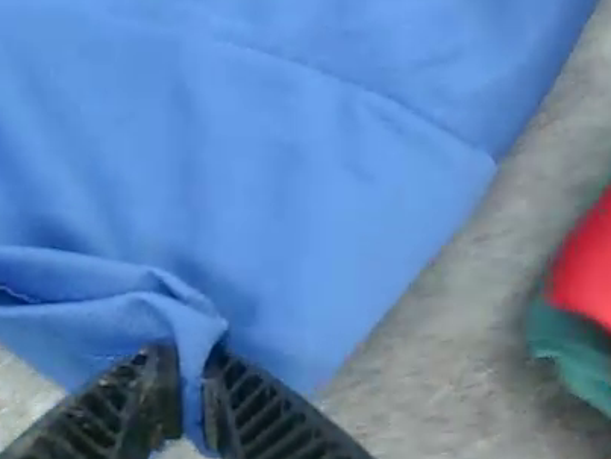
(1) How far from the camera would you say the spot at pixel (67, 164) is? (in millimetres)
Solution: 150 mm
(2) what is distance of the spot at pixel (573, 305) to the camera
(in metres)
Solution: 0.143 m
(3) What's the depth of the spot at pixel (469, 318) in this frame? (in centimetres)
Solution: 18.0 cm
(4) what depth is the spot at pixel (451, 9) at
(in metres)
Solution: 0.161 m
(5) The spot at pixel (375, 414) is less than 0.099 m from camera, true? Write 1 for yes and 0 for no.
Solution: 0
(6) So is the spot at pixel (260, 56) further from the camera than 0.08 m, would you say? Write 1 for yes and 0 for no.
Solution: 1
